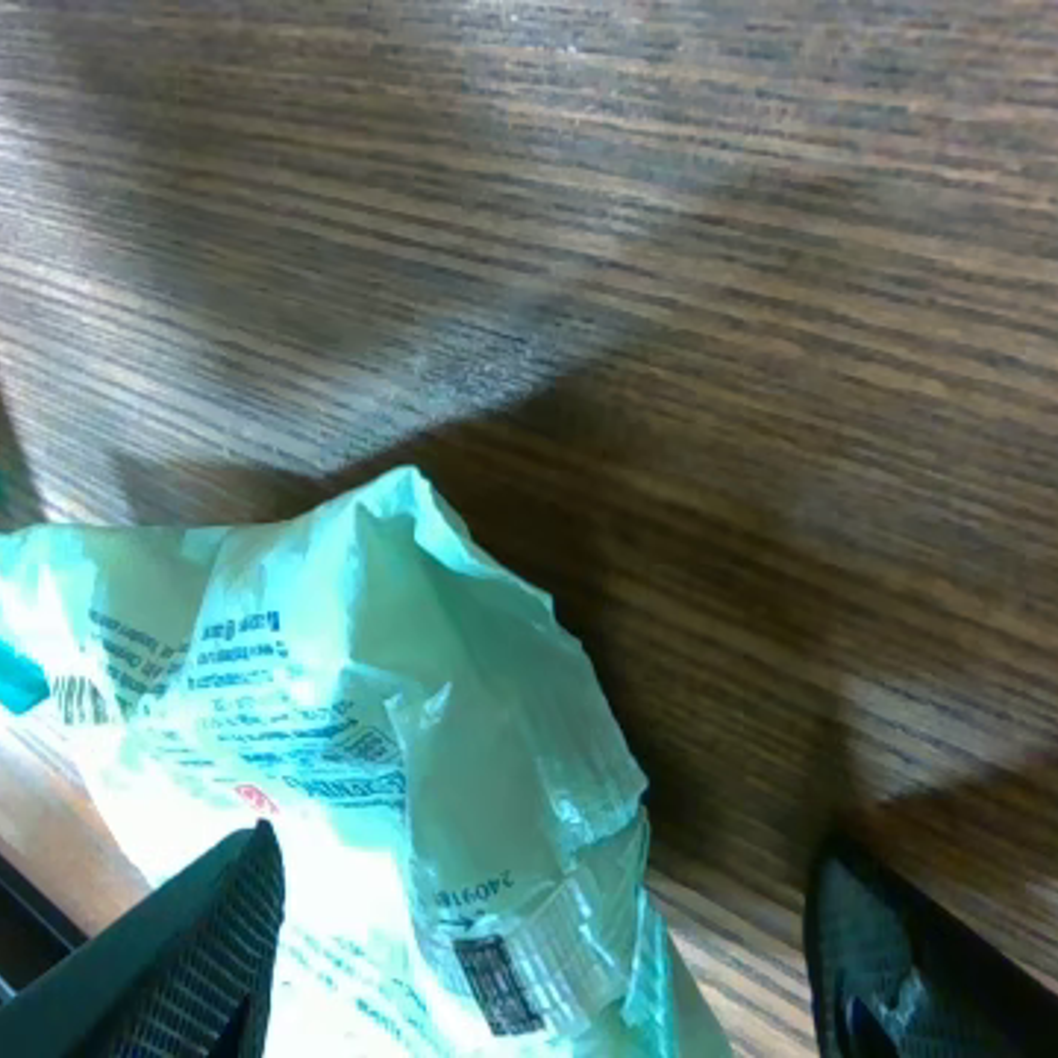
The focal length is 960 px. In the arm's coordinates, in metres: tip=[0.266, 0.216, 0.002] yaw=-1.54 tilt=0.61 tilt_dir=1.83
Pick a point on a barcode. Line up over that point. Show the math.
Barcode: at (486, 965)
Going straight down, the gripper lands at: (544, 876)
Gap right in the picture ≈ 0.001 m
Gap up in the picture ≈ 0.000 m
Picture right, in the arm's axes = (cos(yaw), sin(yaw)) = (cos(-1.54), sin(-1.54)) = (0.031, -1.000)
Picture up, in the arm's axes = (-sin(yaw), cos(yaw)) = (1.000, 0.031)
Move = gap right × picture right + gap up × picture up = 0.001 × (0.031, -1.000) + 0.000 × (1.000, 0.031) = (0.000, -0.001) m
Goal = tip + move = (0.266, 0.216) + (0.000, -0.001) = (0.266, 0.215) m
Distance to move = √(0.000² + (-0.001)²) = 0.001 m
Lined up before moving (within 0.02 m)? 0.001 < 0.02, so yes
